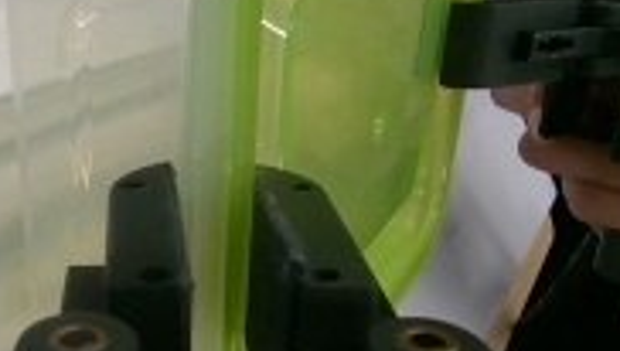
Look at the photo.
Compute the depth of the surface at (x=403, y=49) in camera coordinates. (Unit: inches) Round it.
Answer: 8
Is the surface at (x=379, y=151) further away from the camera than the surface at (x=199, y=76)?
Answer: Yes
Estimate the distance between the camera and the surface at (x=229, y=308). (Unit: inches) Round it.
Answer: 4
dist the surface at (x=424, y=39) to the surface at (x=229, y=308) (inches)? Round it.
Answer: 5
Quick one: depth of the surface at (x=209, y=270) (inches)? Round it.
Answer: 4
Please compute the straight-line distance between the surface at (x=209, y=270) and the surface at (x=512, y=226). (Unit: inches) Round it.
Answer: 15
